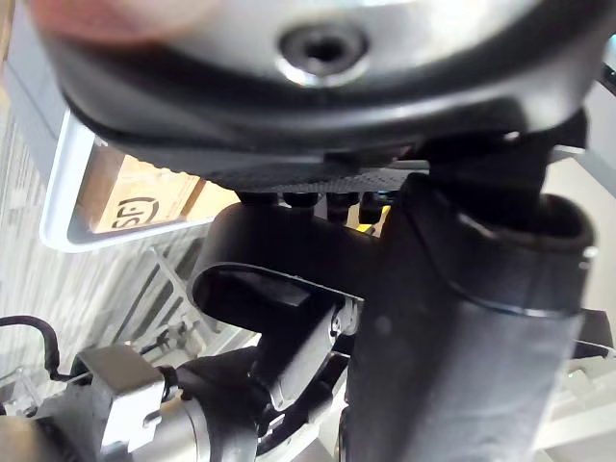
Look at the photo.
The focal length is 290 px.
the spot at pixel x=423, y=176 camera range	2.5 inches
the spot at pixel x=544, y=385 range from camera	2.4 inches
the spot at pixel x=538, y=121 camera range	2.0 inches
